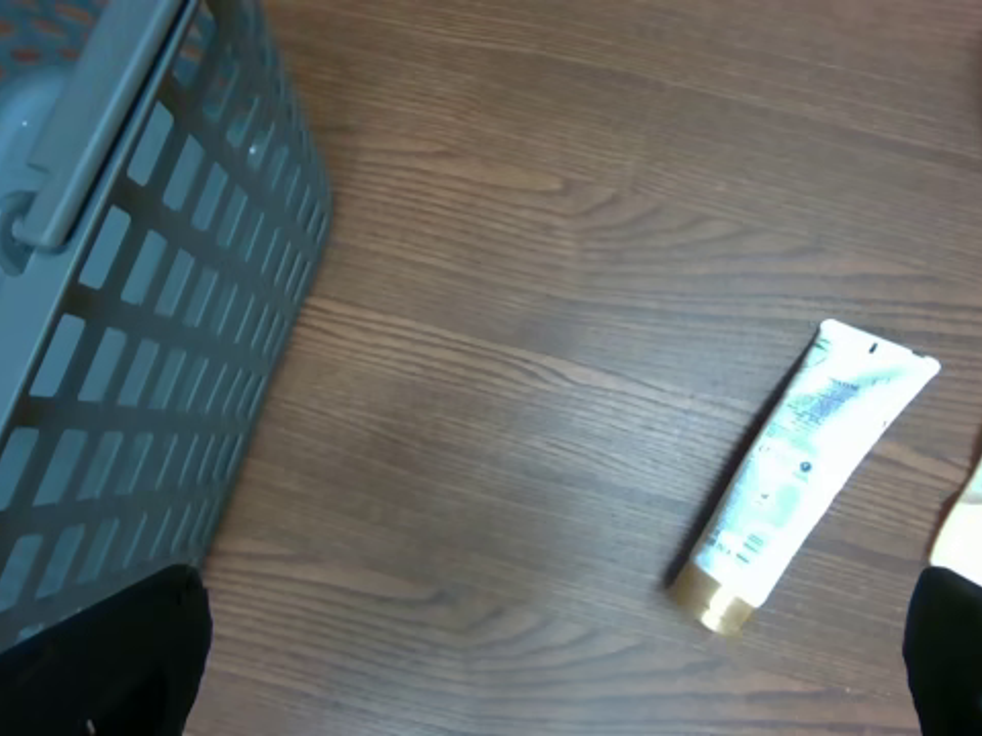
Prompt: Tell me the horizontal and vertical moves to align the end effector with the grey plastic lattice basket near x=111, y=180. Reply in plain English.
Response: Pointing the fingers straight at the grey plastic lattice basket near x=111, y=180 calls for a shift of 126 mm left and 38 mm up.

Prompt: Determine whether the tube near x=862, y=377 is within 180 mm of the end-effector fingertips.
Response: no

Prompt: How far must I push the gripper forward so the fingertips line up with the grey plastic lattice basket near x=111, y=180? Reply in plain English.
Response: Along the gripper's pointing direction, the grey plastic lattice basket near x=111, y=180 lies ahead of the fingertips by 124 mm.

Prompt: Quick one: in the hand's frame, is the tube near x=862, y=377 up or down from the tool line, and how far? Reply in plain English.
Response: The up/down offset of the tube near x=862, y=377 from the tool axis, in gripper coordinates, is 112 mm down.

